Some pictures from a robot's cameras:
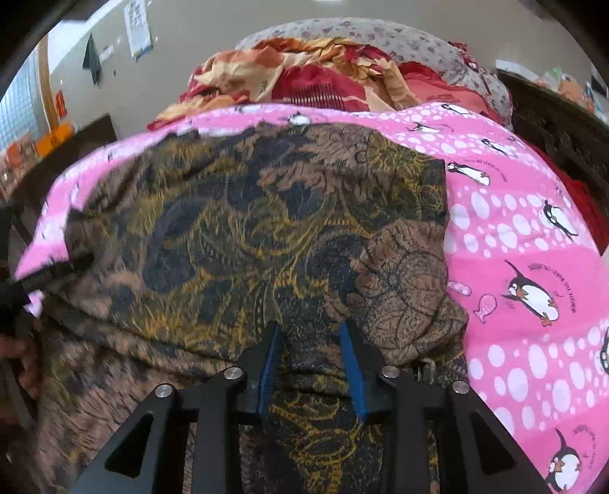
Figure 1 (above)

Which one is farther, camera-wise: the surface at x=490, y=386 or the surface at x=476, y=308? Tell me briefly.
It would be the surface at x=476, y=308.

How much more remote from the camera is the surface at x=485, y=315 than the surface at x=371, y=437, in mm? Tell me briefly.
I'd say 37mm.

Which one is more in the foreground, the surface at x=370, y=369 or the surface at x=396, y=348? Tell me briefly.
The surface at x=370, y=369, it seems.

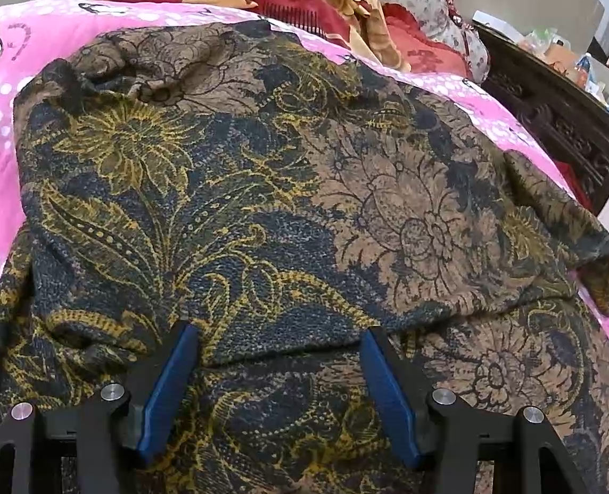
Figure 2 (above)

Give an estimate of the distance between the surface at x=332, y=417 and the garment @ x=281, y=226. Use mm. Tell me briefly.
It comes to 86mm.

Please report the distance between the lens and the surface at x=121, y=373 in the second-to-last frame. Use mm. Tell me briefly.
103mm from the camera.

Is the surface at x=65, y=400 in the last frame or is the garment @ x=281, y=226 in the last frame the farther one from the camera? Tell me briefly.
The more distant is the garment @ x=281, y=226 in the last frame.

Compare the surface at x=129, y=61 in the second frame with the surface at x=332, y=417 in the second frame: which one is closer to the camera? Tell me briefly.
The surface at x=332, y=417 in the second frame is the nearer one.

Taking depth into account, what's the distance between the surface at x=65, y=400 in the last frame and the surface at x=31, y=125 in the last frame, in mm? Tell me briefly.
I'd say 129mm.

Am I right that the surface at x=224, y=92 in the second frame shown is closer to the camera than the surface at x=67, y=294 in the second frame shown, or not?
Nope

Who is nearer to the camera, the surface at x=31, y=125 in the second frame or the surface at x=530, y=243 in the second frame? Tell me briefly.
Closer: the surface at x=31, y=125 in the second frame

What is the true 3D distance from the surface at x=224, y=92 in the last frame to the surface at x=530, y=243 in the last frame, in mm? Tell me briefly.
Best guess: 271mm.

